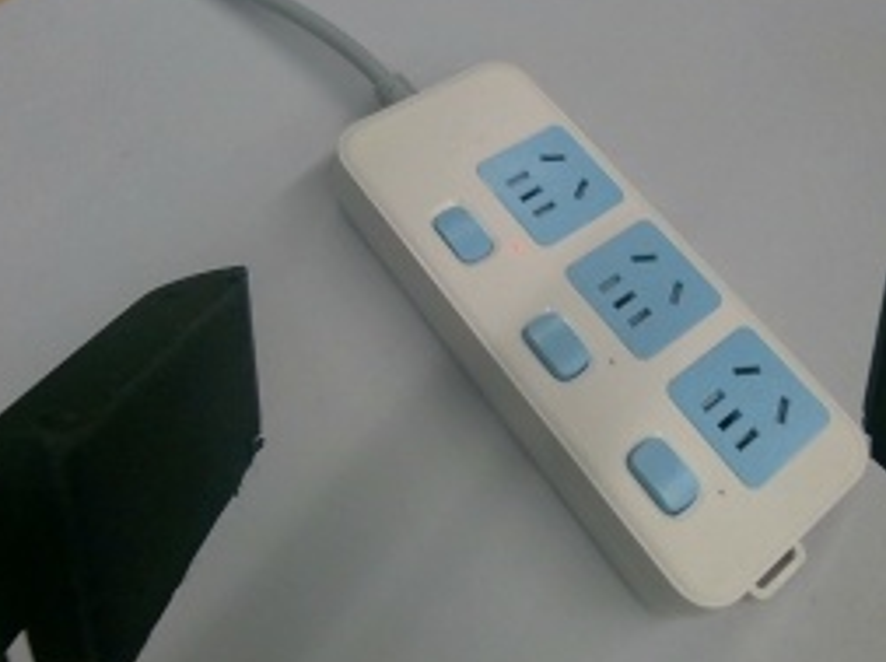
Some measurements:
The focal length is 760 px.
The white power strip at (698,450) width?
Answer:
around 7.4 cm
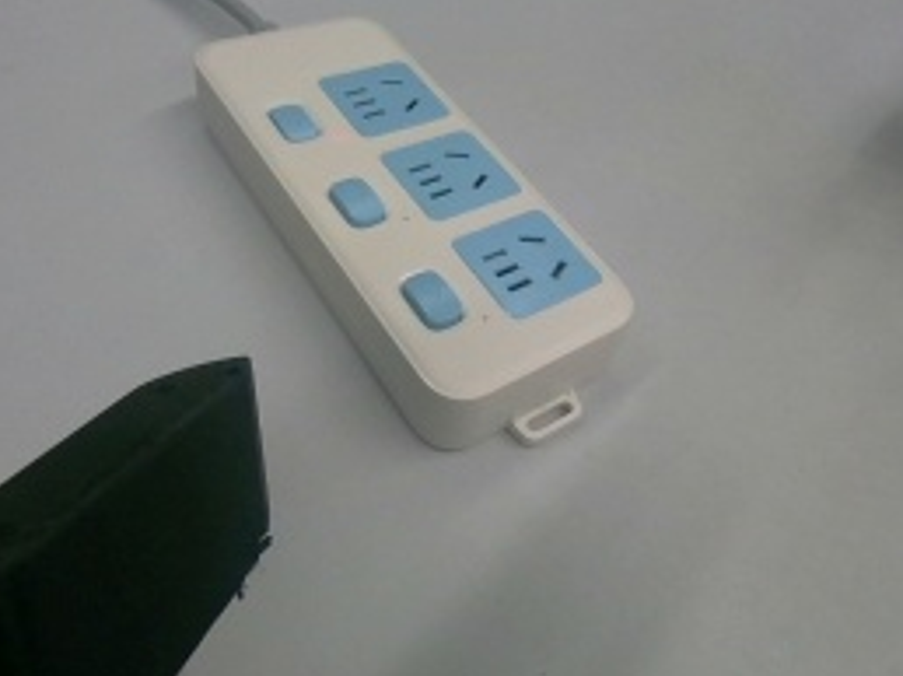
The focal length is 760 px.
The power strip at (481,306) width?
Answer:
around 7.3 cm
